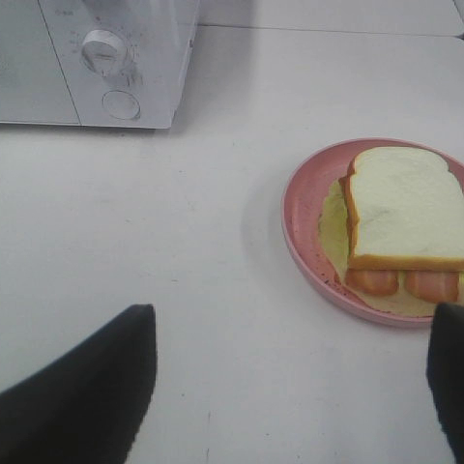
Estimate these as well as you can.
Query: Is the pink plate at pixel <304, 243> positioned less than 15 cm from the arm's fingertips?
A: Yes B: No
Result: B
